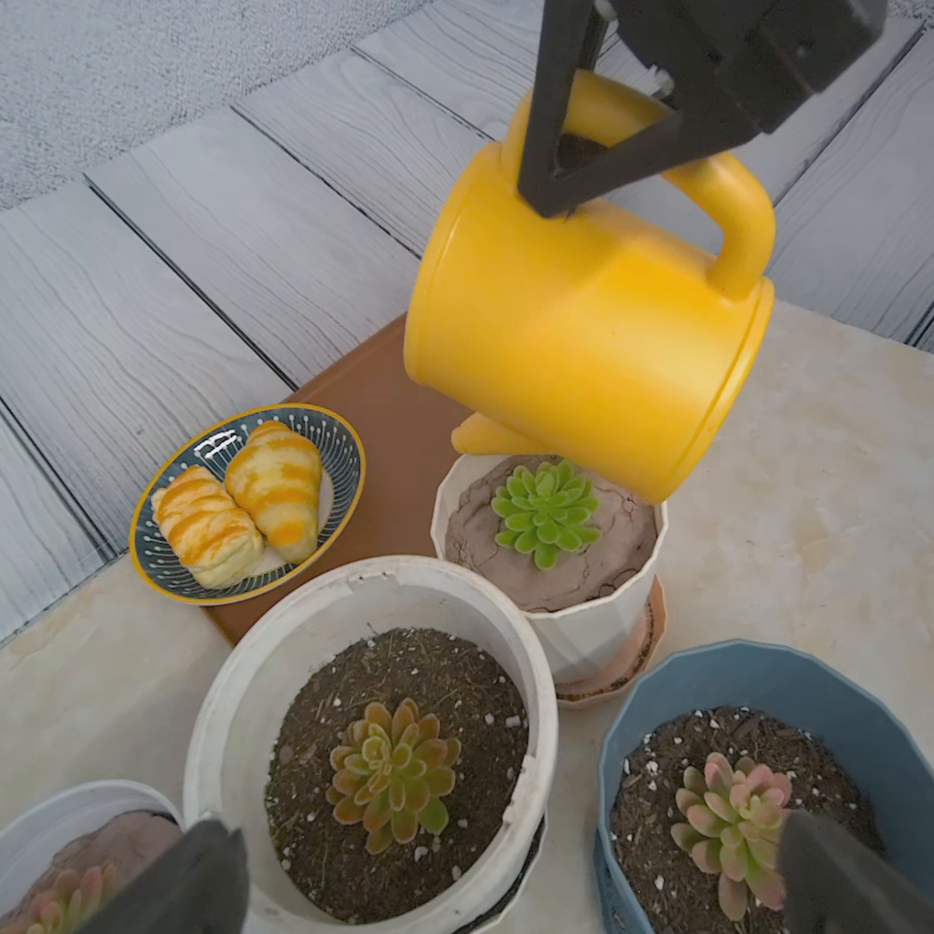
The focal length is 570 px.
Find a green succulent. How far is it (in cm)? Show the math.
Location: (545, 511)
Edges: (501, 521), (598, 507)
Size in the image = sqrt((598 - 501)^2 + (521 - 507)^2) = 98 px
True size: about 5.6 cm
Distance = focal length * true size / size in the image = 570 * 5.6 / 98 = 32.6 cm
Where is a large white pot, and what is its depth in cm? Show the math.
Location: (223, 746)
Edges: (288, 596), (466, 924)
Size in the image = sqrt((466 - 288)^2 + (924 - 596)^2) = 373 px
True size: about 16.0 cm
Distance = focal length * true size / size in the image = 570 * 16.0 / 373 = 24.5 cm
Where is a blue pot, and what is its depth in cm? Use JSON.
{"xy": [808, 675], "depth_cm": 26.8}
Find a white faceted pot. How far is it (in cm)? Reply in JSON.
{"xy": [597, 631], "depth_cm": 31.8}
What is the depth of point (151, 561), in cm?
44.9
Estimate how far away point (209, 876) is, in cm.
8.0
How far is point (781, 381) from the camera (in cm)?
53.8
